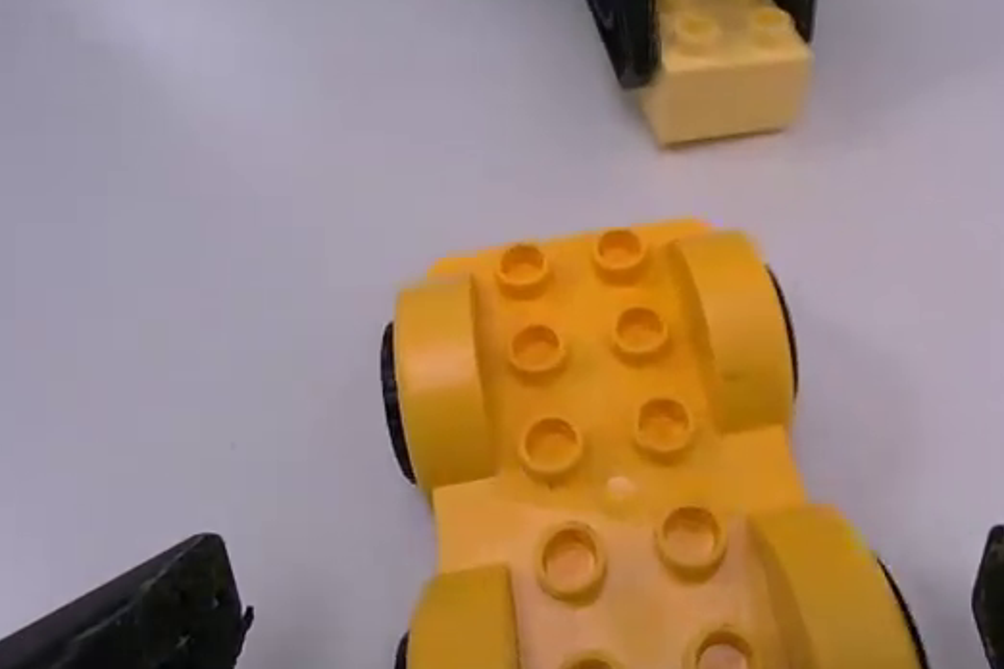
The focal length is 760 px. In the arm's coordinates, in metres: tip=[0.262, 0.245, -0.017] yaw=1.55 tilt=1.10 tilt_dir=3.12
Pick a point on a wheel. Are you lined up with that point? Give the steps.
Wheel: pixel (397, 437)
Spot straight below the gripper: (608, 578)
Offset right in the picture ~ -0.030 m
Offset up in the picture ~ 0.021 m
Picture right, in the arm's axes = (cos(yaw), sin(yaw)) = (cos(1.55), sin(1.55)) = (0.021, 1.000)
Picture up, in the arm's axes = (-sin(yaw), cos(yaw)) = (-1.000, 0.021)
Move = offset right * picture right + offset up * picture up = -0.030 * (0.021, 1.000) + 0.021 * (-1.000, 0.021) = (-0.022, -0.030) m
Target = tip + move = (0.262, 0.245) + (-0.022, -0.030) = (0.240, 0.215) m
Distance to move = sqrt((-0.022)**2 + (-0.030)**2) = 0.037 m
Lined up (within 0.02 m)? 0.037 >= 0.02, so no
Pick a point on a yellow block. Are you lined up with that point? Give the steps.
Yellow block: pixel (602, 452)
Spot straight below the gripper: (608, 578)
Offset right in the picture ~ 0.000 m
Offset up in the picture ~ 0.017 m
Picture right, in the arm's axes = (cos(yaw), sin(yaw)) = (cos(1.55), sin(1.55)) = (0.021, 1.000)
Picture up, in the arm's axes = (-sin(yaw), cos(yaw)) = (-1.000, 0.021)
Move = offset right * picture right + offset up * picture up = 0.000 * (0.021, 1.000) + 0.017 * (-1.000, 0.021) = (-0.017, 0.000) m
Target = tip + move = (0.262, 0.245) + (-0.017, 0.000) = (0.245, 0.245) m
Distance to move = sqrt((-0.017)**2 + 0.000**2) = 0.017 m
Lined up (within 0.02 m)? 0.017 < 0.02, so yes
